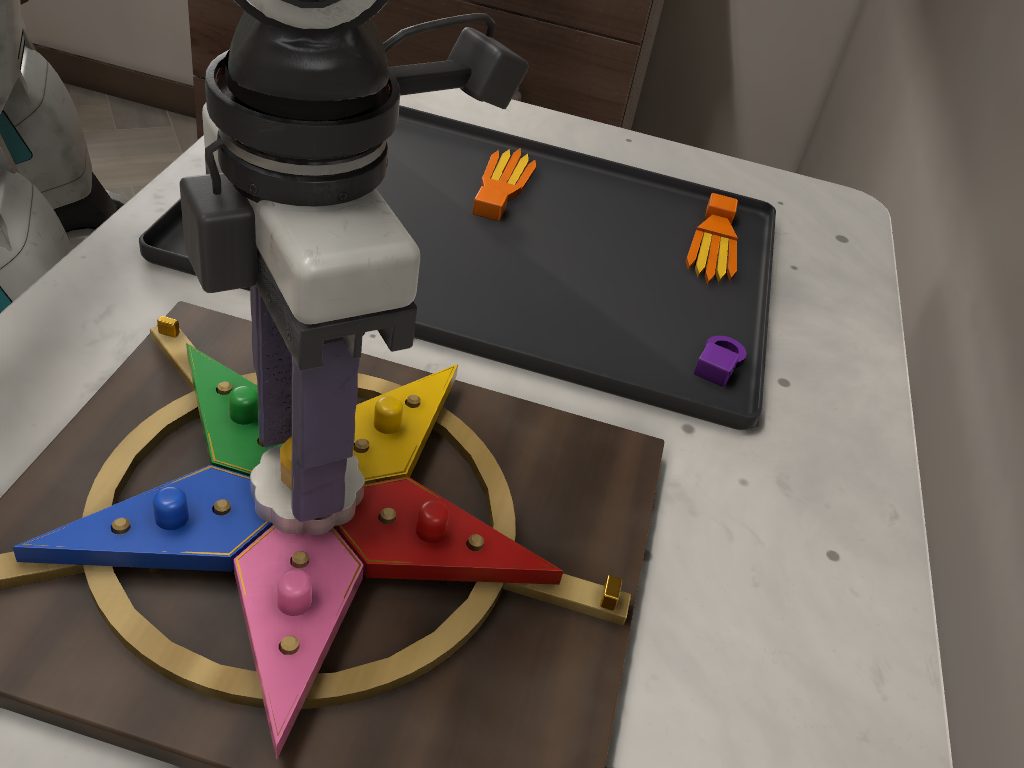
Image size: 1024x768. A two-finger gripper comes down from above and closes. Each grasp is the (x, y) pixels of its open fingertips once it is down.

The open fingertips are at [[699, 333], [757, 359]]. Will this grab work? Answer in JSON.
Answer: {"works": false, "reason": "misses"}

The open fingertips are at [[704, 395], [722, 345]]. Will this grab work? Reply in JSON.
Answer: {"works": true}

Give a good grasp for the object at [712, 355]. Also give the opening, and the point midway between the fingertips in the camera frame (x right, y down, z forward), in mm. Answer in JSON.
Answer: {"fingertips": [[684, 356], [745, 382]], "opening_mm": 46, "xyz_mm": [144, -10, 674]}

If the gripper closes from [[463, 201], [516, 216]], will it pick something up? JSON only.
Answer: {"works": true}

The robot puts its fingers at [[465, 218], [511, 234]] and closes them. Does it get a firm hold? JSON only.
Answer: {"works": false, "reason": "misses"}

